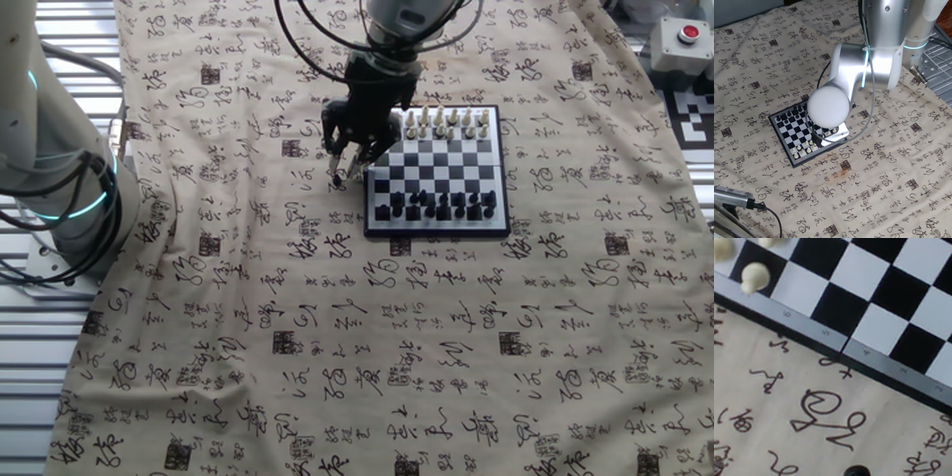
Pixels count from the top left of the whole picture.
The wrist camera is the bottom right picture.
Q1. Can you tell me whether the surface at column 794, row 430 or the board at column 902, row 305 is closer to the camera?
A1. board at column 902, row 305

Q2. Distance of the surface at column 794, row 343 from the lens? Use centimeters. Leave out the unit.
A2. 31.0

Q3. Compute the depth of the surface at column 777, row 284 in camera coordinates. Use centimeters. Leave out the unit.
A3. 28.4

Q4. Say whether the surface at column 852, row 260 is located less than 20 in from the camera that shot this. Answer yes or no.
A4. yes

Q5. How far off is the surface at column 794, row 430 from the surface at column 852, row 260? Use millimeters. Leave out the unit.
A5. 114

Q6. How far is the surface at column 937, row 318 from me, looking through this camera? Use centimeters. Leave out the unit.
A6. 28.5

